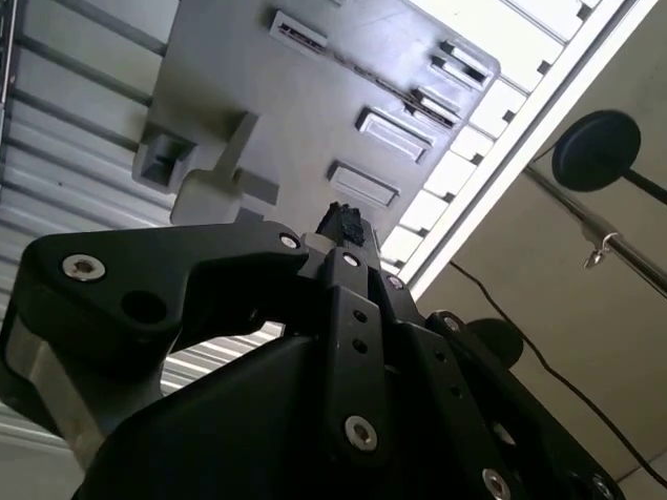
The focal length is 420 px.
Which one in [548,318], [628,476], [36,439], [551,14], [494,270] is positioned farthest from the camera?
[628,476]

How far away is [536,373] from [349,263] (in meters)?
1.869

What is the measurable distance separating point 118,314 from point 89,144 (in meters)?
0.316

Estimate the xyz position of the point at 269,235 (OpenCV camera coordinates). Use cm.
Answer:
(-1.6, -0.4, 10.7)

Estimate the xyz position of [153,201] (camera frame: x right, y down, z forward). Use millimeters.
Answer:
(-152, -41, 351)

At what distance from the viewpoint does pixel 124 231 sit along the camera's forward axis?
7.9 cm

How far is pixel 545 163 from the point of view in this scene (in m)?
1.182

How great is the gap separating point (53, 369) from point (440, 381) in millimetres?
68

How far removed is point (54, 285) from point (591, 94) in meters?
1.310

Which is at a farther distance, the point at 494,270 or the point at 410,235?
the point at 494,270

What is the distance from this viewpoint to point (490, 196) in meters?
0.361

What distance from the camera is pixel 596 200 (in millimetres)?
1269

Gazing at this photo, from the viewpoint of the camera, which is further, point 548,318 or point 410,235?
point 548,318

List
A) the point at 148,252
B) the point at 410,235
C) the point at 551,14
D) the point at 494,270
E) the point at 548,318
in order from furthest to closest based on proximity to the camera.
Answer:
the point at 548,318 > the point at 494,270 > the point at 410,235 > the point at 551,14 > the point at 148,252

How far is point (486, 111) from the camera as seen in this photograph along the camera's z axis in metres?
0.322

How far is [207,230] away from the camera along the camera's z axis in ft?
0.315

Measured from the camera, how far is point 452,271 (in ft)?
4.532

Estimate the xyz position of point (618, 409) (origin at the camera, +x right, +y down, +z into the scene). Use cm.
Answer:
(130.9, 73.2, 189.5)

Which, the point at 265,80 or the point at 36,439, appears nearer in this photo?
the point at 265,80

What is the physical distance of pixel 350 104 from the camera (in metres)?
0.307

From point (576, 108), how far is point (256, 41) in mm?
1100

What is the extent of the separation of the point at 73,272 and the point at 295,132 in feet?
0.878

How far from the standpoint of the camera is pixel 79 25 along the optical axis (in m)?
0.279
